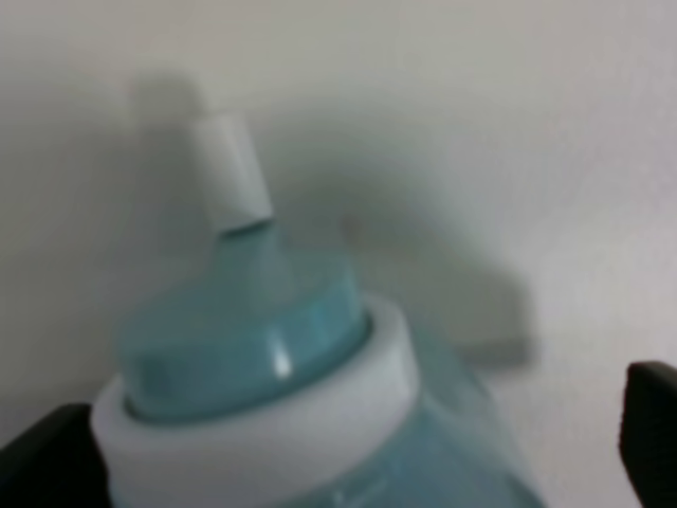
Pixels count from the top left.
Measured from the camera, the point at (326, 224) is 4.8 inches away.
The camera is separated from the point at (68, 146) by 4.5 inches.
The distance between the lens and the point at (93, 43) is 4.4 inches.
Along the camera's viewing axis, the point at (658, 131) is 4.8 inches out.
